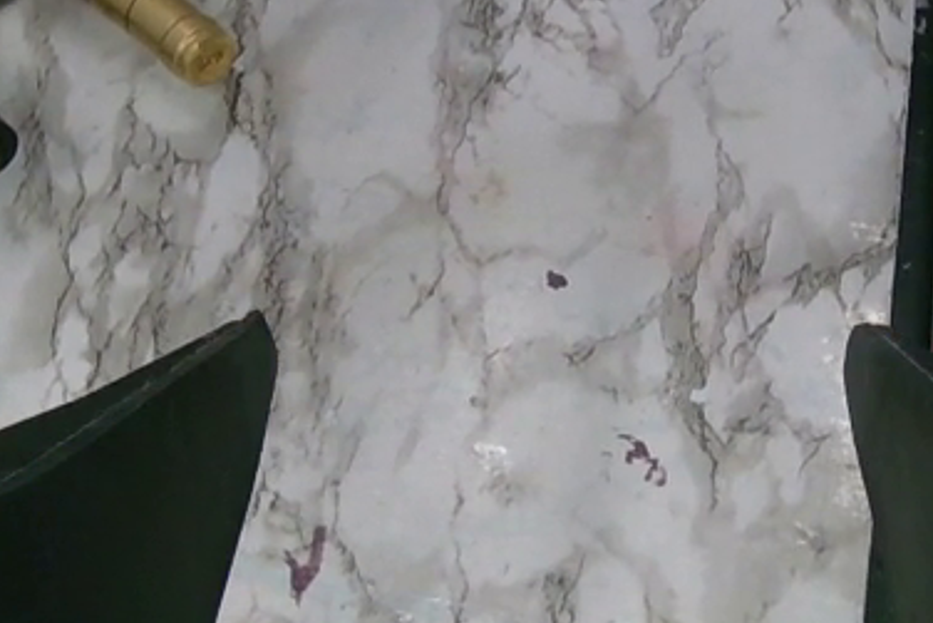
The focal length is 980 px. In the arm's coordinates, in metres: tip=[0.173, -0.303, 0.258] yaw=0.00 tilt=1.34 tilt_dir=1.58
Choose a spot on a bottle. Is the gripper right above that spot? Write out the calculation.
Bottle: at (192, 45)
Spot straight below the gripper: (607, 563)
Error right in the picture ≈ -0.174 m
Error up in the picture ≈ 0.203 m
Picture right, in the arm's axes = (cos(yaw), sin(yaw)) = (cos(0.00), sin(0.00)) = (1.000, 0.000)
Picture up, in the arm's axes = (-sin(yaw), cos(yaw)) = (0.000, 1.000)
Move = error right * picture right + error up * picture up = -0.174 * (1.000, 0.000) + 0.203 * (0.000, 1.000) = (-0.174, 0.203) m
Goal = tip + move = (0.173, -0.303) + (-0.174, 0.203) = (-0.001, -0.100) m
Length of the move = sqrt((-0.174)^2 + 0.203^2) = 0.267 m
Lined up (within 0.02 m)? 0.267 >= 0.02, so no
